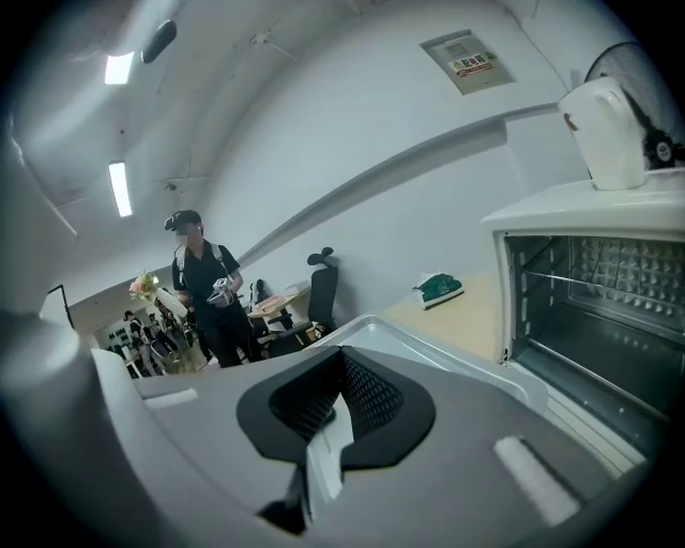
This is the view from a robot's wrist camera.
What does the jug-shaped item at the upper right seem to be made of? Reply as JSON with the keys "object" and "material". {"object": "jug", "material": "plastic"}
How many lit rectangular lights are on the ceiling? There are two lit rectangular lights on the ceiling.
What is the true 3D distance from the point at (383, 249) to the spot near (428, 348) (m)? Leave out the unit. 1.00
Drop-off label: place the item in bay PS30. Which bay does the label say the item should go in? The label says the item should go in bay PS30.
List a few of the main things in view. Gripper, oven, white jug, fan, green pack, chair, flowers, people
